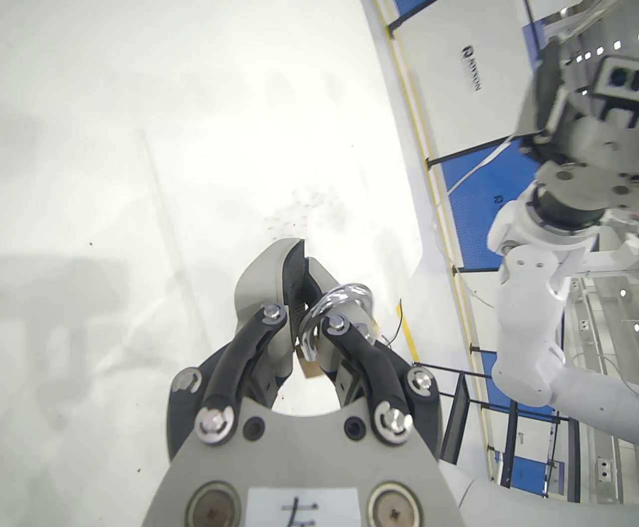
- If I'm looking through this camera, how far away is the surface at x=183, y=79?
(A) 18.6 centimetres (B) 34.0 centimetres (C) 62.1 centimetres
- (A)
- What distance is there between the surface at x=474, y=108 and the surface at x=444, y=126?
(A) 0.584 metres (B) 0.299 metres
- (B)
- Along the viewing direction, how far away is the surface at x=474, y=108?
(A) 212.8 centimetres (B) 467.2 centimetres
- (A)
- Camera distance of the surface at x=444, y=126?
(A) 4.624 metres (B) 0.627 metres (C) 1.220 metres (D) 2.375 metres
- (D)
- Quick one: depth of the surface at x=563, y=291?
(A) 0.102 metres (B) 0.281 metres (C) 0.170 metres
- (B)
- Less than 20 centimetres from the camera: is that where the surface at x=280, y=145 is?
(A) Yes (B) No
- (B)
